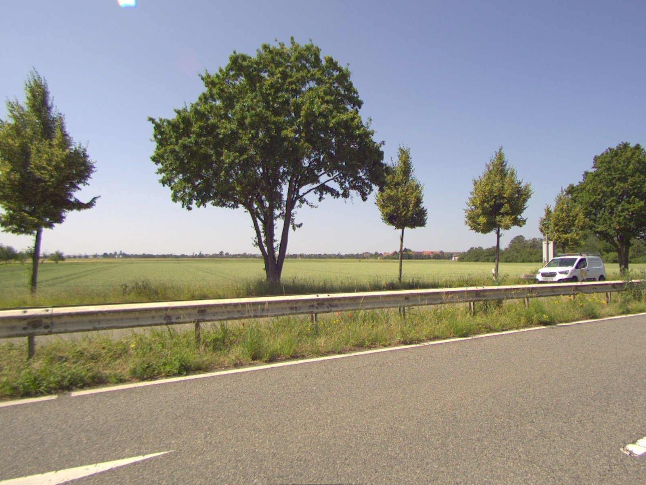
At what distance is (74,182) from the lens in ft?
60.6

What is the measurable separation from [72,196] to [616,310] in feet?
66.9

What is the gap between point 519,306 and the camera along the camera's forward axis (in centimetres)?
851

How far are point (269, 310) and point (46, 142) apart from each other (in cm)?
1662

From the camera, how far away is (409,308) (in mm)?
8140

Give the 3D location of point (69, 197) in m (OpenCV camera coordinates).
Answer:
(-11.21, -1.89, 17.43)

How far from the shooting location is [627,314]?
9.63m

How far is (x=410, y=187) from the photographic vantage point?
2744 centimetres

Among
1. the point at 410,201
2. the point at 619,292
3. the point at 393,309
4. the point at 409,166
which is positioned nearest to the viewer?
the point at 393,309

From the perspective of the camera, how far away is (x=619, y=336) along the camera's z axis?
7.06 meters

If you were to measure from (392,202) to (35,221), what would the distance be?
63.3 ft

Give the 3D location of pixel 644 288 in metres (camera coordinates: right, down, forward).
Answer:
(9.17, 1.25, 11.44)

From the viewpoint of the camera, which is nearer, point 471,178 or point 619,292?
point 619,292

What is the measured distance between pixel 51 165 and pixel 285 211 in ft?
33.7

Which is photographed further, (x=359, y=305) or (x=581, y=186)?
(x=581, y=186)

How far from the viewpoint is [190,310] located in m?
5.66

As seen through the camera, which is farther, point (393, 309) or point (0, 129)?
point (0, 129)

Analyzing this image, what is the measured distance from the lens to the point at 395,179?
27.3 metres

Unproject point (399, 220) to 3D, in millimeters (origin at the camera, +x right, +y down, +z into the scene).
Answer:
(5152, -1455, 26822)

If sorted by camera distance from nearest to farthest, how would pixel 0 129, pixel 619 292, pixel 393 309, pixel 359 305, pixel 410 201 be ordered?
pixel 359 305 → pixel 393 309 → pixel 619 292 → pixel 0 129 → pixel 410 201

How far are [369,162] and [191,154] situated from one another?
8.66m

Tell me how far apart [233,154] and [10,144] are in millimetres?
9142

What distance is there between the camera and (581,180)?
44310 mm
